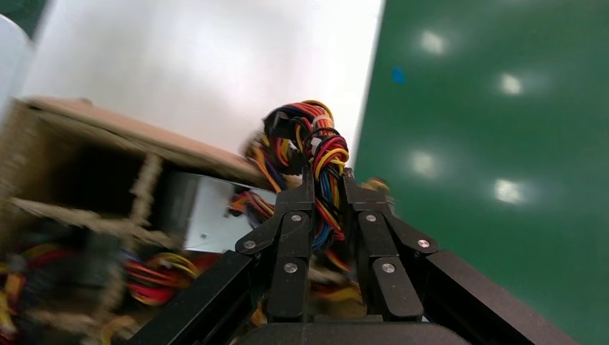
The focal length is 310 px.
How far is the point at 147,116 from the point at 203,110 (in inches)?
3.71

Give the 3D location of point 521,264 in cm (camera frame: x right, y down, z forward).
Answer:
(62.2, 25.6, 90.0)

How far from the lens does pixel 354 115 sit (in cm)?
70.9

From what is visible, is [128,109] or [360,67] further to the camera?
[360,67]

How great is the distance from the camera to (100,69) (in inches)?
20.31

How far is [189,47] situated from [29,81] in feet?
0.821

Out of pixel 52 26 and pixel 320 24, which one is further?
pixel 320 24

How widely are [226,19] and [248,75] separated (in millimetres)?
117

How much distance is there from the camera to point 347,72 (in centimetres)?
71.6

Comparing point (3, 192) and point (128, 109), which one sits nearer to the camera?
point (3, 192)

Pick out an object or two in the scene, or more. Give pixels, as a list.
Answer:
- wires (321,169)

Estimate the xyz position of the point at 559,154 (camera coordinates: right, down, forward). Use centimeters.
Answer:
(80.4, -6.9, 98.4)

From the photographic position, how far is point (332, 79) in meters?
0.697

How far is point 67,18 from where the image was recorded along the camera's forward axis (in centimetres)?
50.1

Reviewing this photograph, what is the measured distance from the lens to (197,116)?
56.9 cm

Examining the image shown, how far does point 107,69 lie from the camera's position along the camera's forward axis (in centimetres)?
52.0

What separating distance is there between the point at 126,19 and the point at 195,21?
0.382ft

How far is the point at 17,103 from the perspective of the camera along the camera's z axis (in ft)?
0.865
